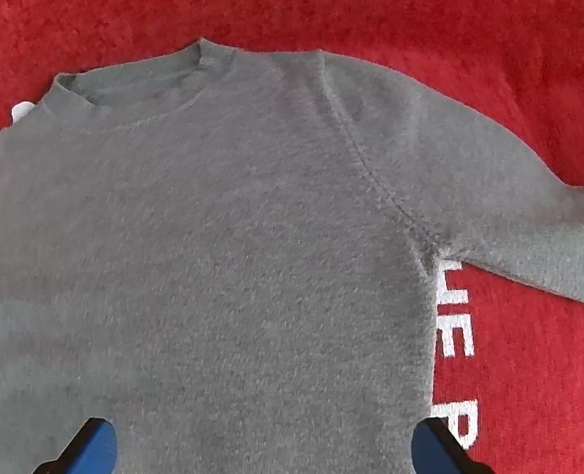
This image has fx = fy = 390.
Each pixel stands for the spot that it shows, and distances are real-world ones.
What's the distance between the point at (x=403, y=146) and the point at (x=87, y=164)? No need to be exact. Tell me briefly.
I get 30 cm.
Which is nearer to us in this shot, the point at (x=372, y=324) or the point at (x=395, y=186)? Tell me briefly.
It's the point at (x=372, y=324).
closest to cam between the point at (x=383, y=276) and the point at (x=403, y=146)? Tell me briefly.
Pretty sure it's the point at (x=383, y=276).
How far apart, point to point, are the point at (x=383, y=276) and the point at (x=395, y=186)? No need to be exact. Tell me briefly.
It comes to 8 cm.
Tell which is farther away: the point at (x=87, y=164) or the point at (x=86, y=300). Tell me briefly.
That would be the point at (x=87, y=164).
